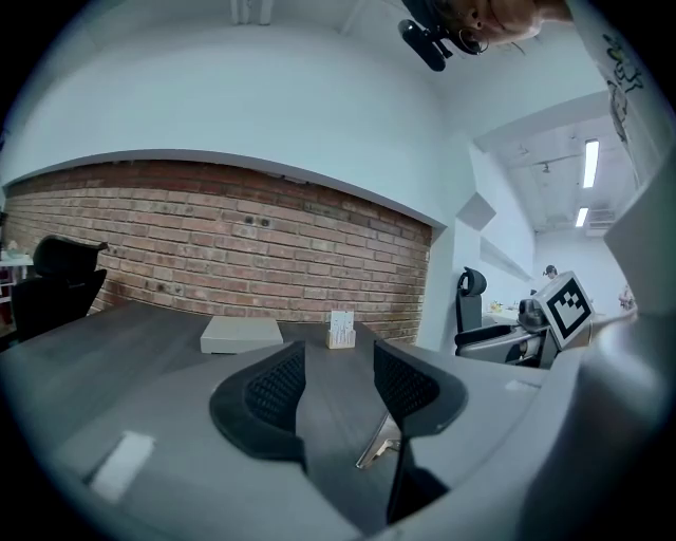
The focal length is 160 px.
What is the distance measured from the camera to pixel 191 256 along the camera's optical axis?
1.768 ft

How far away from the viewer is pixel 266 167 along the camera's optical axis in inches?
22.18

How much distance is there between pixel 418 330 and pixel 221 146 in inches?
59.05

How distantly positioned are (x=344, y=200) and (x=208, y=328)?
79.0cm

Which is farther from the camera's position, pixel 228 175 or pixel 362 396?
pixel 228 175

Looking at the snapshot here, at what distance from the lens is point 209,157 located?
46.9 cm

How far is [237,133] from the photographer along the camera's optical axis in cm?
45.7

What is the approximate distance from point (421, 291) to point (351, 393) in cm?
90.1

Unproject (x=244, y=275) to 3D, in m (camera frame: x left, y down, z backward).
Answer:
(0.414, 0.030, -0.631)

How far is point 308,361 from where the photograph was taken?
0.433 meters

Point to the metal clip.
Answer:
(378, 445)

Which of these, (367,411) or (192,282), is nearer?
(367,411)

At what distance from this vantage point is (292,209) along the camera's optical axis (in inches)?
27.24

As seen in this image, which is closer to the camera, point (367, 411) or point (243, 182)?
point (367, 411)

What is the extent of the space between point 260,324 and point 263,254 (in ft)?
0.998

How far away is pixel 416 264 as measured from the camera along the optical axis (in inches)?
39.18

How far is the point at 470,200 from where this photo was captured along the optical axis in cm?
77.5

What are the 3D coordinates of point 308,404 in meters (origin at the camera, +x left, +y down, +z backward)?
(0.065, 0.284, -0.271)
